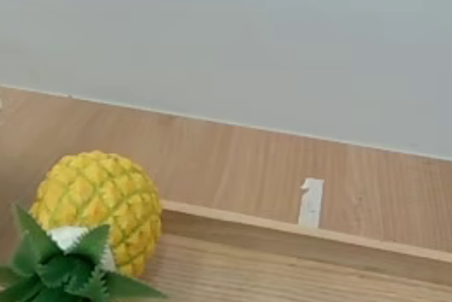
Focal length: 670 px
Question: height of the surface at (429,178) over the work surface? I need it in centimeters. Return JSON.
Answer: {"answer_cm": 0.0}

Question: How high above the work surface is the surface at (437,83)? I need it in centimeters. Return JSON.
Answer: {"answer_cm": 5.4}

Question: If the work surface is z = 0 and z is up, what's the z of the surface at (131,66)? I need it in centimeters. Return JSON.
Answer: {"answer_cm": 3.1}

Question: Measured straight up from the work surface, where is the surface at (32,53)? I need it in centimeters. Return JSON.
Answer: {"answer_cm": 2.9}

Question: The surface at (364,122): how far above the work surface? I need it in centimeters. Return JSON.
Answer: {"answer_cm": 1.7}

